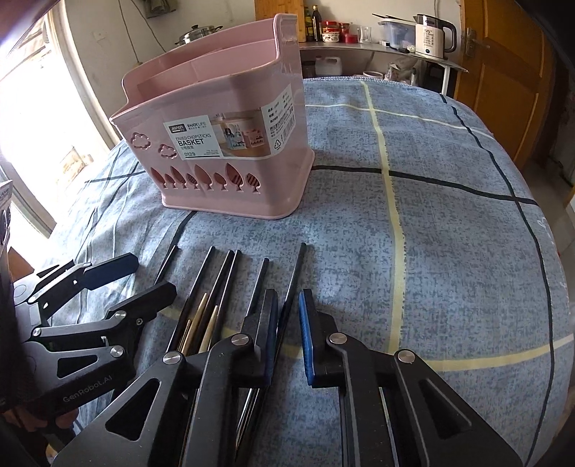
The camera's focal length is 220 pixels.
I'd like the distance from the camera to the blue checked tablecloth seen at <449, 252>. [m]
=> Approximately 0.123 metres.
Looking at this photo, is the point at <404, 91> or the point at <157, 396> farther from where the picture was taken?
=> The point at <404, 91>.
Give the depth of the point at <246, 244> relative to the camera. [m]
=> Approximately 0.155 metres.
